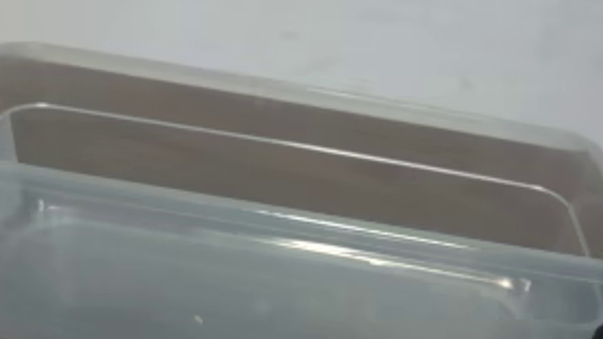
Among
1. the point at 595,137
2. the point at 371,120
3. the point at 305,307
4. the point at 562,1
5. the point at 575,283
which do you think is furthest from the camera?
the point at 595,137

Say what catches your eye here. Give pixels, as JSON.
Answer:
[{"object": "clear tub", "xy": [255, 246]}]

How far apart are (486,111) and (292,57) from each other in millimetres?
174

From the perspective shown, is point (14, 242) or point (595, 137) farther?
point (595, 137)

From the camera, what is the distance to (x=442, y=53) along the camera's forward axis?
1.952 ft

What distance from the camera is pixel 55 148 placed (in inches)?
16.18

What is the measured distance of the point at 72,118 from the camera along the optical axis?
40.5 cm

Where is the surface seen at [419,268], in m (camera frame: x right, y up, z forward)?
(0.047, -0.039, 0.274)

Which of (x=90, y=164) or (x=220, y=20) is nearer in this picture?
(x=90, y=164)

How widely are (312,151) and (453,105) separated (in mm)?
260

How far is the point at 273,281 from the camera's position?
11.42 inches

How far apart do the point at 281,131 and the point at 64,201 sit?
0.14m

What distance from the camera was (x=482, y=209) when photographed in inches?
15.21

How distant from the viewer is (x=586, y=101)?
0.59 metres

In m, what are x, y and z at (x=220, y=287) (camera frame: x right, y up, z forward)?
(-0.033, -0.050, 0.296)

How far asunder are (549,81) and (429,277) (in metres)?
0.37

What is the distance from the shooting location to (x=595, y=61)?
22.58 inches

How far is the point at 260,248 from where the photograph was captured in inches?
11.09
